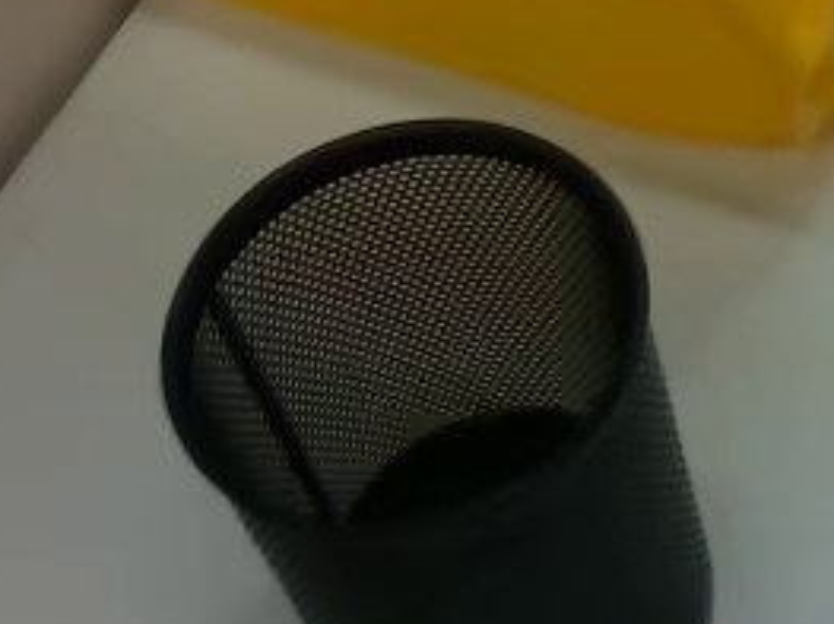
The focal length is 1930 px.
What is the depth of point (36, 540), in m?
0.434
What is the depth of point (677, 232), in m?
0.449
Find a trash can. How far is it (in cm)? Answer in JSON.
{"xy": [413, 378], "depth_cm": 40.2}
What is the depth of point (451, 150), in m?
0.349
